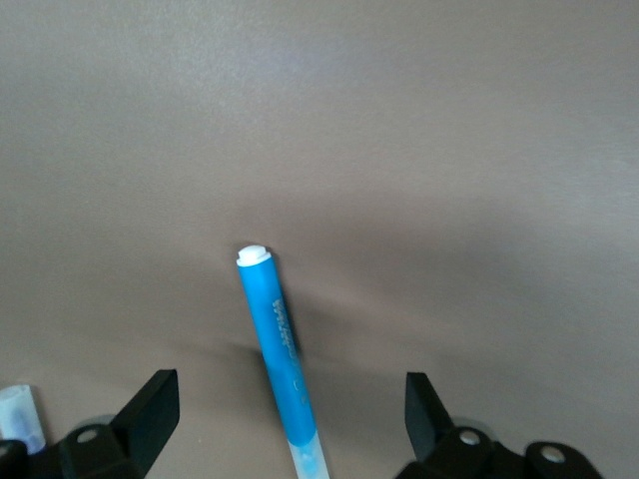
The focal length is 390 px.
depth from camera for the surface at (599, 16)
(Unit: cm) 14.2 centimeters.
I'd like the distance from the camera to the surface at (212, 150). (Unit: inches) 6.4 inches.
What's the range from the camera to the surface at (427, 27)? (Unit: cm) 14.6 centimeters.
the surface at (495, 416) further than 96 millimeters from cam Yes.
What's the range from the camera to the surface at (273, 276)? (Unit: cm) 16.5 centimeters.
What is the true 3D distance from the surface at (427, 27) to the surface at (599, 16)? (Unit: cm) 6.2 centimeters.
